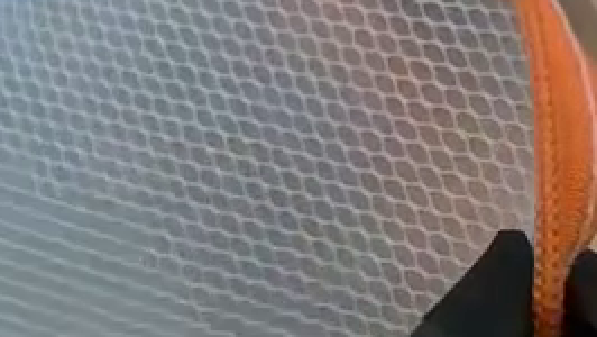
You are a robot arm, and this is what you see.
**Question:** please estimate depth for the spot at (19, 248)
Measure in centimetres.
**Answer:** 16.0

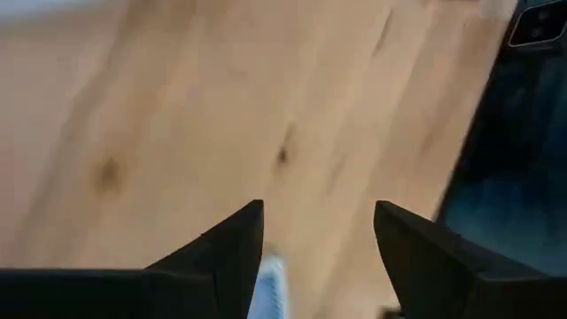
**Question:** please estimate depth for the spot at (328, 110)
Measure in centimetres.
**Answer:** 23.2

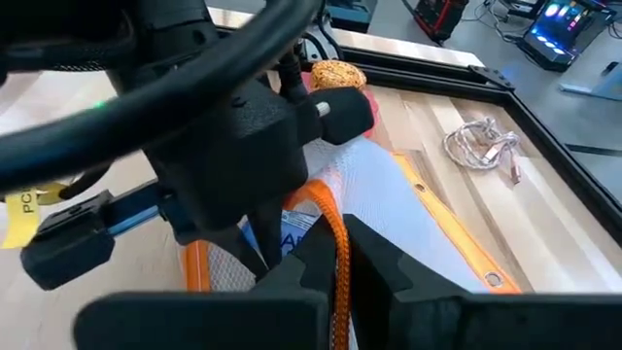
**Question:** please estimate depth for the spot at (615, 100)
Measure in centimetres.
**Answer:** 278.3

